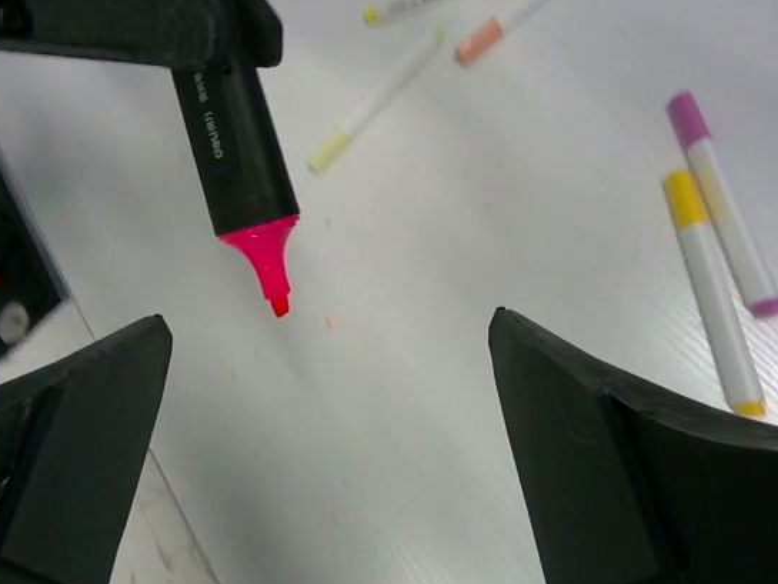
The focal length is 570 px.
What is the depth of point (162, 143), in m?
0.428
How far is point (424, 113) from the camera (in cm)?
35.6
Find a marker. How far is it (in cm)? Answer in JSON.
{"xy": [760, 292], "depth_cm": 25.7}
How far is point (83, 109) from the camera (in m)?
0.472
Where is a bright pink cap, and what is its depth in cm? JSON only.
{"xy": [690, 126], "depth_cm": 29.2}
